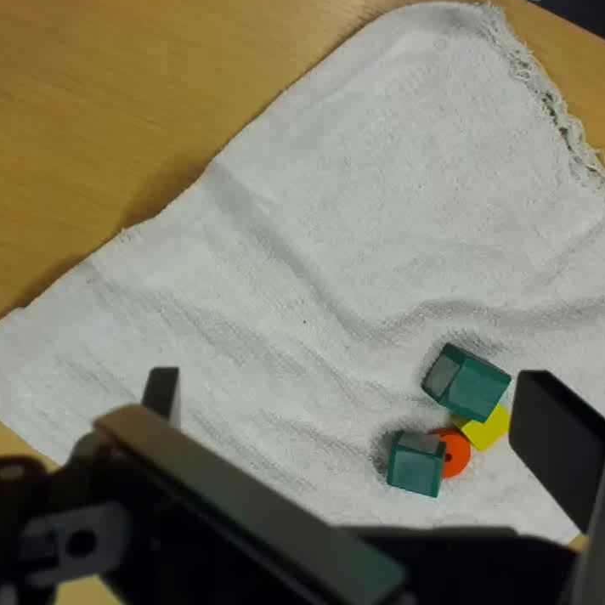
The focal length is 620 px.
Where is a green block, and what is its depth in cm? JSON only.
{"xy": [472, 384], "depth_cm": 40.5}
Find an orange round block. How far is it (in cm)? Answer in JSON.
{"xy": [455, 453], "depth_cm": 44.0}
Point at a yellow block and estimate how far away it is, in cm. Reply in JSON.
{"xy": [485, 427], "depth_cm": 43.9}
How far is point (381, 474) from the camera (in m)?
0.455
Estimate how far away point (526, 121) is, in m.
0.384
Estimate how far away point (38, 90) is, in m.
0.345
